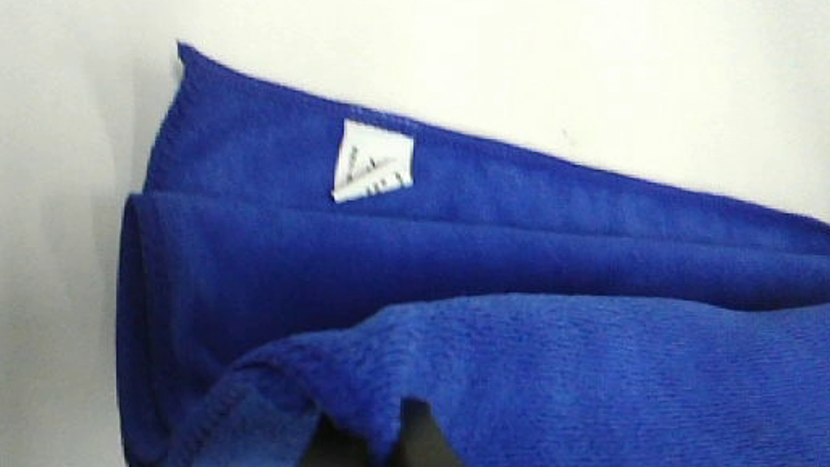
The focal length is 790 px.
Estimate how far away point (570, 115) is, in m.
0.30
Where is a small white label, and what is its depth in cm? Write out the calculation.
Position in the image: (377, 155)
Endpoints: (373, 126), (373, 194)
Apparent size = 194 - 126 = 68 px
Physical size ≈ 2.3 cm
Depth = focal length * physical size / apparent size = 790 * 2.3 / 68 = 26.7 cm
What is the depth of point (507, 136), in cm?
28.6
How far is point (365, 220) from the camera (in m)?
0.24
